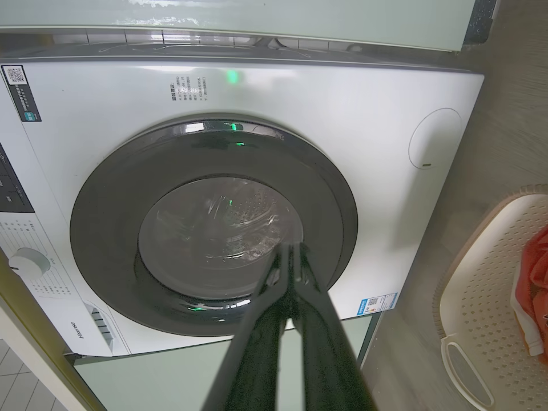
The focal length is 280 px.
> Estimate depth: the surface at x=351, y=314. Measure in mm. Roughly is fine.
~700mm.
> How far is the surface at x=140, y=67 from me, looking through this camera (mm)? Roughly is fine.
~374mm.
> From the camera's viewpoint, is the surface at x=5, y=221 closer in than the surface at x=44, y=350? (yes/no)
Yes.
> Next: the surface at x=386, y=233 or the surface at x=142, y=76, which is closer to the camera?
The surface at x=142, y=76.
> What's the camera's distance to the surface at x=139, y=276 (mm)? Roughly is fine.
~508mm.
